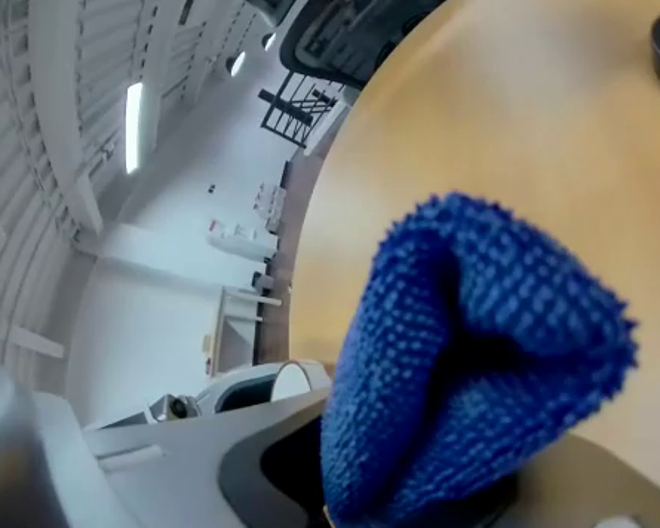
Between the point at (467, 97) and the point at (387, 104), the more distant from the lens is the point at (387, 104).
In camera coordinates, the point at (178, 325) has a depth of 288 cm.
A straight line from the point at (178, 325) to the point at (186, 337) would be 20 cm long.
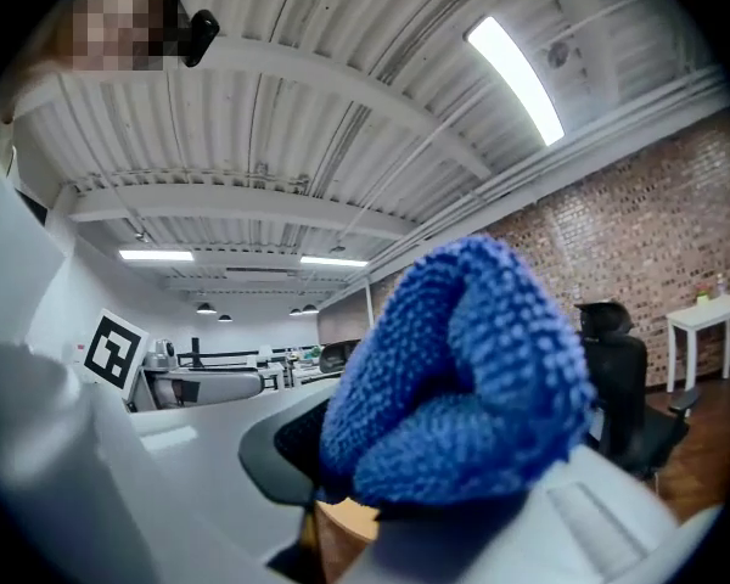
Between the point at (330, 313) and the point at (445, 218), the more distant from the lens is the point at (330, 313).
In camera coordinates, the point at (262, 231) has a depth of 277 cm.
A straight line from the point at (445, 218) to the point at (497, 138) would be 121 cm long.
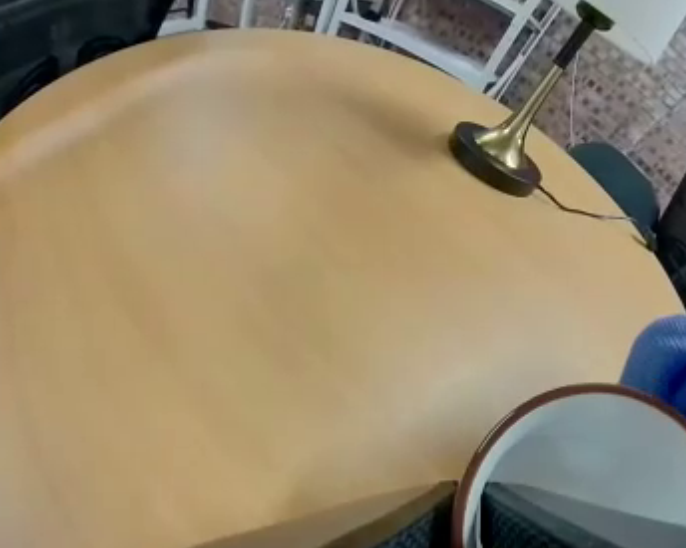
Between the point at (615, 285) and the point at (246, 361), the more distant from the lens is the point at (615, 285).
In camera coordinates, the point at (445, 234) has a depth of 25 cm.
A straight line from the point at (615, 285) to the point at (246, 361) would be 39 cm long.
